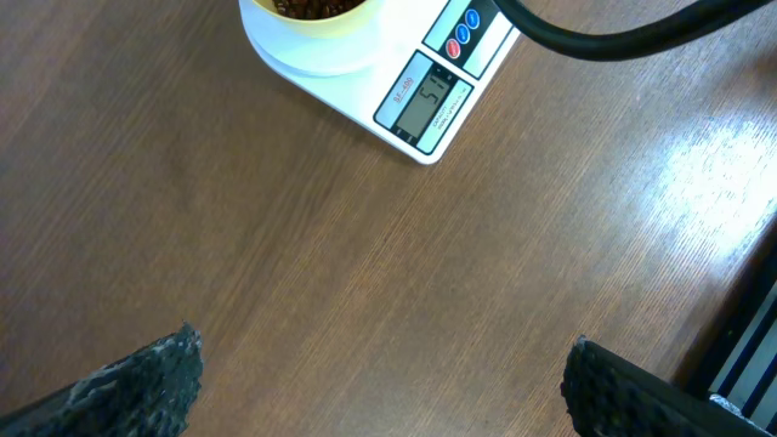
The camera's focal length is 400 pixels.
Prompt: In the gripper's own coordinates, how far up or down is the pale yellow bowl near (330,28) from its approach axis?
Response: Up 71 mm.

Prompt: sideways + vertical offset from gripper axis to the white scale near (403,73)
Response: Right 12 mm and up 38 mm.

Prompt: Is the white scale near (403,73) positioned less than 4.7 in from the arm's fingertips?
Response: No.

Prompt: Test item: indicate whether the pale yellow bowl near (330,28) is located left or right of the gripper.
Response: Left.

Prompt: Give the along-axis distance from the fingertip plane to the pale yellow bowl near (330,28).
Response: Approximately 240 mm.

